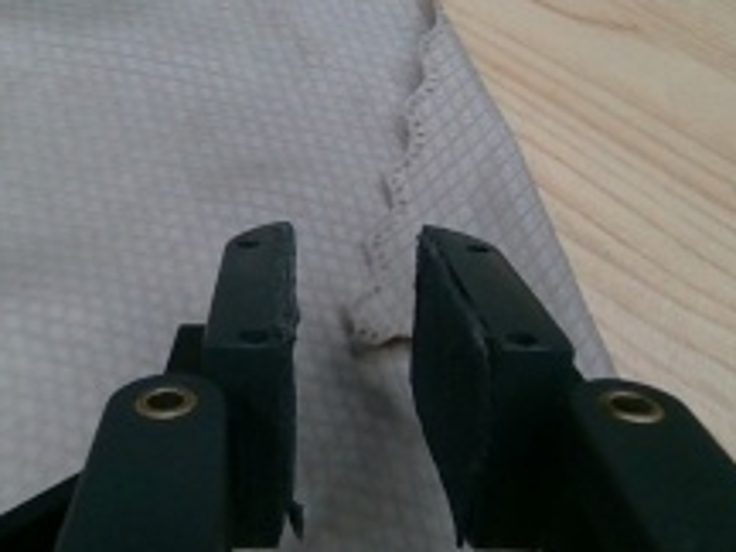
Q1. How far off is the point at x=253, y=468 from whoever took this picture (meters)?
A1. 0.075

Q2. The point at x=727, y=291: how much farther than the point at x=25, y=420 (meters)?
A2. 0.031

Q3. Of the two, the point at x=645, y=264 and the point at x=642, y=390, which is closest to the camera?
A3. point at x=642, y=390

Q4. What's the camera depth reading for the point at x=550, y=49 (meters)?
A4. 0.160

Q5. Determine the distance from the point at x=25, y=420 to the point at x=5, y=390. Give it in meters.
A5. 0.006

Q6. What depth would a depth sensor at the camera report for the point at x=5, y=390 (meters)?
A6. 0.110

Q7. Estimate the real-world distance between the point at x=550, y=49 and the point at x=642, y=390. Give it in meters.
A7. 0.105

